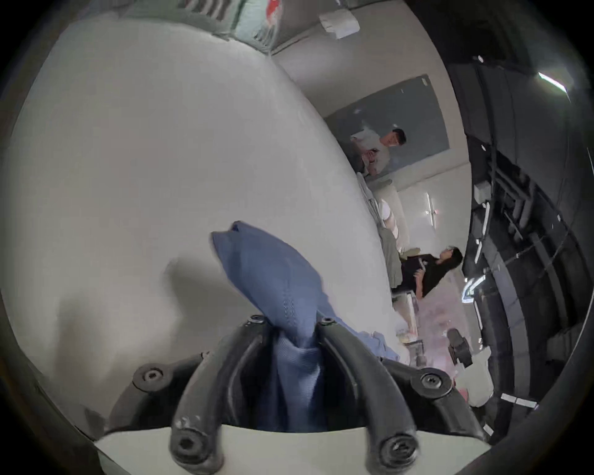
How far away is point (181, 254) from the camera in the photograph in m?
0.115

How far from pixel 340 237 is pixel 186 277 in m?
0.382

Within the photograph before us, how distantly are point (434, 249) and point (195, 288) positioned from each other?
5.484m

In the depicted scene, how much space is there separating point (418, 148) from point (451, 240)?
300.5 cm

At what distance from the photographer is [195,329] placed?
0.103 meters

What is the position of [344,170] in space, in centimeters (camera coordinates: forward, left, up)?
(89.8, -25.5, 36.8)

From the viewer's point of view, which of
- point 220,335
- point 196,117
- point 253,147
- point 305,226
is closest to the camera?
point 220,335

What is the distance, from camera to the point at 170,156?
0.407ft

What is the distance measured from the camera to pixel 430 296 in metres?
5.358

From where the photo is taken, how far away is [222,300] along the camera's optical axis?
129 millimetres

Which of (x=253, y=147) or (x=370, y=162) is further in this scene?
(x=370, y=162)

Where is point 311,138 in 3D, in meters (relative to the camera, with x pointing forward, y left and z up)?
(0.558, -0.049, 0.349)

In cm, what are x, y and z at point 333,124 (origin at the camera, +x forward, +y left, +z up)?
(239.0, -56.7, 179.0)

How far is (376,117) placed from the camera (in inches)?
84.76

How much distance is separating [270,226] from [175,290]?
13.9cm

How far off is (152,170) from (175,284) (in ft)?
0.313

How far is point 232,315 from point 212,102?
27.9cm

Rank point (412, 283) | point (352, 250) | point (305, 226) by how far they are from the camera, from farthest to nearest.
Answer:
point (412, 283), point (352, 250), point (305, 226)

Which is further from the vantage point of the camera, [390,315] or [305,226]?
[390,315]

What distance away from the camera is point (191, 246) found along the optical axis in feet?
0.407

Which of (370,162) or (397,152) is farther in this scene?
(397,152)

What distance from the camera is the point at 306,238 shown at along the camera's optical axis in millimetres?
289

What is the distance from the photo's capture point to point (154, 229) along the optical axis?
10.1 cm
